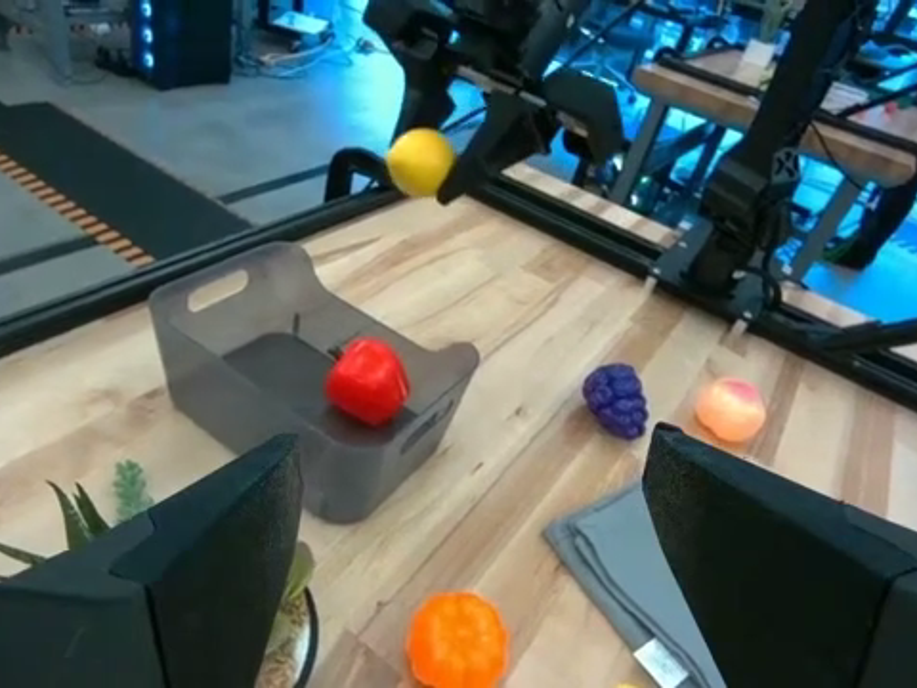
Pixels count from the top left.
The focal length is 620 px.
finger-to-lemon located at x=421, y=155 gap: 306 millimetres
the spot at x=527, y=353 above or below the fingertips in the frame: Above
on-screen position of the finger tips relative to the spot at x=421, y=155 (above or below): Below
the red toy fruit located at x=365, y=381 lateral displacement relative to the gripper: Left 44 millimetres
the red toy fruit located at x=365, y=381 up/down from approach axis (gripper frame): Down 111 millimetres
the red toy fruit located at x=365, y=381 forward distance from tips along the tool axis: 298 millimetres
